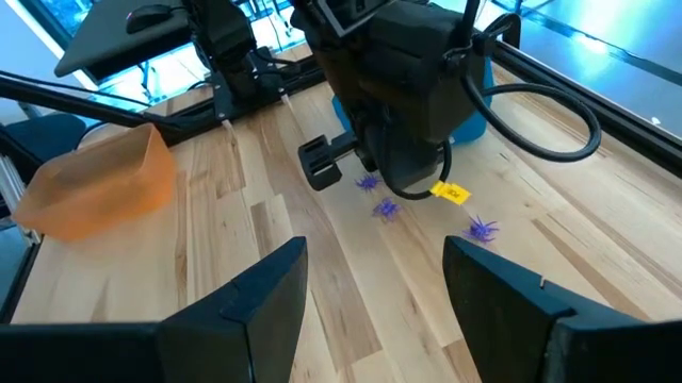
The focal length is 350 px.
* **the purple spider decoration at pixel (480,232) left-right relation to gripper:** right
* **the purple spider decoration at pixel (480,232) depth along approach from the fingertips:** 207 mm
